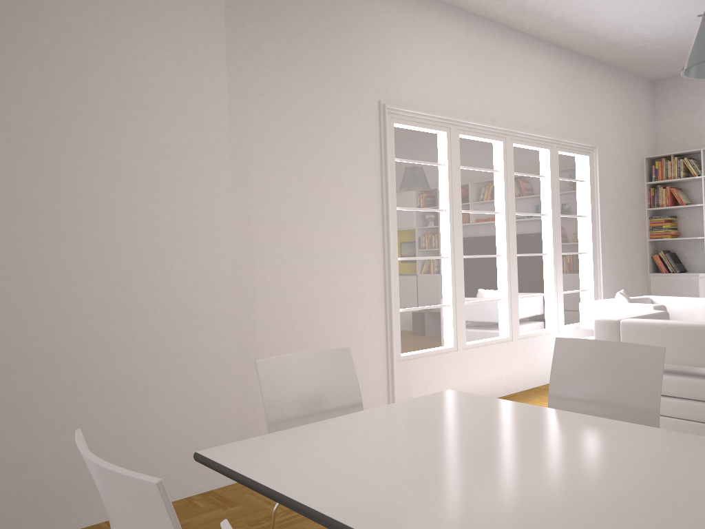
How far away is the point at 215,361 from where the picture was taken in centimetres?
356

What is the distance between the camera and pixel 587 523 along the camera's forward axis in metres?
1.31

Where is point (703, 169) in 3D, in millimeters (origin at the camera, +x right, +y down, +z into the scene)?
(4128, -962, 7169)

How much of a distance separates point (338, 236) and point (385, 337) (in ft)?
2.91

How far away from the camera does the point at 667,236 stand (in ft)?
24.7

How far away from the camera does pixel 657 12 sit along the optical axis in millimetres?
5633

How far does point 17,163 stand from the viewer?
2.92 meters

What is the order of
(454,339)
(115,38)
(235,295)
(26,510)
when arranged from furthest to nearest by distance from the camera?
(454,339), (235,295), (115,38), (26,510)

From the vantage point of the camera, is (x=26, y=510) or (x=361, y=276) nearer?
(x=26, y=510)

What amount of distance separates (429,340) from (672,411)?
1883 millimetres

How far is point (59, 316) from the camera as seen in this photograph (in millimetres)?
3020

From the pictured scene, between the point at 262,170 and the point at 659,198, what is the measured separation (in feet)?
18.6

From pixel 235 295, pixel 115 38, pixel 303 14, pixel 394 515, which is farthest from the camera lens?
pixel 303 14

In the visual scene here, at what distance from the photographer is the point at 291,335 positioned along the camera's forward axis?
413 centimetres

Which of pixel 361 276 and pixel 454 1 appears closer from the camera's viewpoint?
pixel 361 276

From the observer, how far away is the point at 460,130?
5361 mm

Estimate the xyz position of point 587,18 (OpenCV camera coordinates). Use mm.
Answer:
(2213, -2190, 5746)

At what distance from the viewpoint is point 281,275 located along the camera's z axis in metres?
4.09

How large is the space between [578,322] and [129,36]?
5318mm

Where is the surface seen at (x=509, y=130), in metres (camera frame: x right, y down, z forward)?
(1.49, -1.15, 5.78)

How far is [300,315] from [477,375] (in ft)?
6.62

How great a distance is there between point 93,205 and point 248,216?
1.04 meters

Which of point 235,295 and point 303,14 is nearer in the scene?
point 235,295
